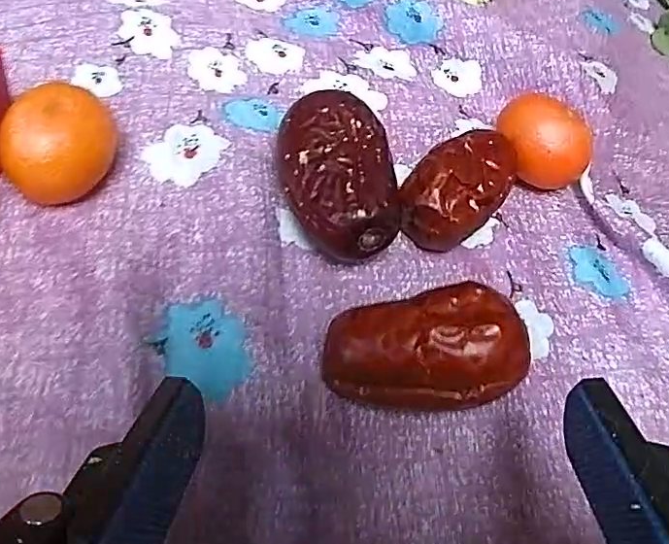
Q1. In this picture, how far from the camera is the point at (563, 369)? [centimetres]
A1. Around 15.7 cm.

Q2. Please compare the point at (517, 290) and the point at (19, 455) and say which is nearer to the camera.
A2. The point at (19, 455).

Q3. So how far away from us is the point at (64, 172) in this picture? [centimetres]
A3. Around 15.0 cm.

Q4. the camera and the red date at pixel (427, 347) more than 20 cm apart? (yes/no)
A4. No.

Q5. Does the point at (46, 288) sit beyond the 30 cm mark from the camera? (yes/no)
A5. No.

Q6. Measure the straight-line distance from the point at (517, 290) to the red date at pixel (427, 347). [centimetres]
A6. Around 5.1 cm.

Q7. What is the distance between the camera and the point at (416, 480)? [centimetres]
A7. Around 13.6 cm.

